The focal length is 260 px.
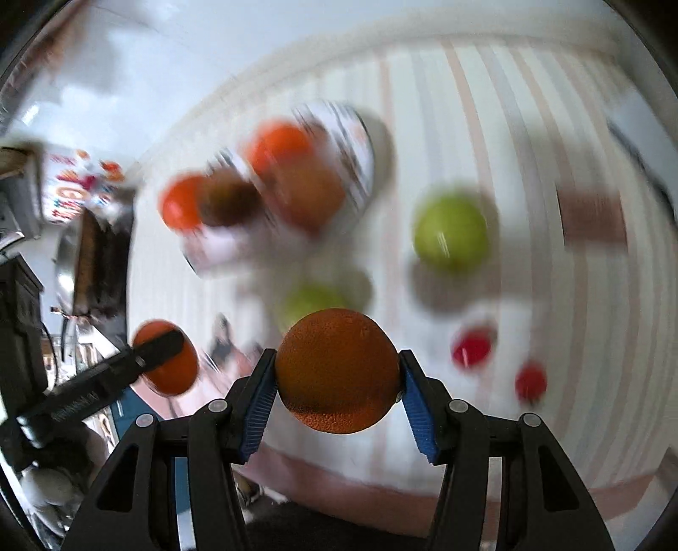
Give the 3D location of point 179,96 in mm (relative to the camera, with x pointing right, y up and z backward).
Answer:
(-254, 307, -277)

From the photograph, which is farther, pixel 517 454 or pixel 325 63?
pixel 325 63

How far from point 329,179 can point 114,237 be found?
0.680 m

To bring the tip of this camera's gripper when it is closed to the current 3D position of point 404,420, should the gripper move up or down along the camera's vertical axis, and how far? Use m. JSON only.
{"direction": "down", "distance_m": 0.076}

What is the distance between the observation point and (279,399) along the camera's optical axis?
0.259m

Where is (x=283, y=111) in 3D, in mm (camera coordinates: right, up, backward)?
(-70, 230, -280)

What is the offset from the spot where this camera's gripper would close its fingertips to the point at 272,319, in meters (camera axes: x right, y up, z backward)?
(-0.068, 0.003, -0.137)

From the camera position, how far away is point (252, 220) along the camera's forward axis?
26.6 centimetres

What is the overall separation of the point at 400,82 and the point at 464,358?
0.272 meters

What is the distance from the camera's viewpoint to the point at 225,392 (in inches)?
11.86

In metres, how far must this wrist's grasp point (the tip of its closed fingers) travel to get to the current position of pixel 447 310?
0.104

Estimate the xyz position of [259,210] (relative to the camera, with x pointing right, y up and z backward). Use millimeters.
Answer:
(-81, 81, -258)

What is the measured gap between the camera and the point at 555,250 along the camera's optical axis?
148mm

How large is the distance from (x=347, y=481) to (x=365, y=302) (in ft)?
0.615

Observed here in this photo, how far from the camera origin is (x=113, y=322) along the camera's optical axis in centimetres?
56.4

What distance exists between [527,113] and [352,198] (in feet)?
0.631

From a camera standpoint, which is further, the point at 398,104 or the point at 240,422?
the point at 398,104

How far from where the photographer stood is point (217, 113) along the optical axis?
331mm

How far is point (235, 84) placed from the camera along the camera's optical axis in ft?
0.905

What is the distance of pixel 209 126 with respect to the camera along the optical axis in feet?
1.186

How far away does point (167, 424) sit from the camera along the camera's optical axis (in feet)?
0.208

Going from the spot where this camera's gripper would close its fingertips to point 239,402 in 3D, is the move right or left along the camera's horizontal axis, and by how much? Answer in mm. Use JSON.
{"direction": "left", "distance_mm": 33}

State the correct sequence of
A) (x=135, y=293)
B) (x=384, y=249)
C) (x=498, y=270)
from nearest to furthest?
(x=498, y=270) → (x=384, y=249) → (x=135, y=293)

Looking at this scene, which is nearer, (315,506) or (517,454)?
(517,454)

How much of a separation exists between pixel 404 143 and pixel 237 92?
0.277m

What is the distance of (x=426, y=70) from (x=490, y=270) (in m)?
0.220

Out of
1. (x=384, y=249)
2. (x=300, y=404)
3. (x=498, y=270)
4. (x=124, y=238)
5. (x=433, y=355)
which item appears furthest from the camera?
(x=124, y=238)
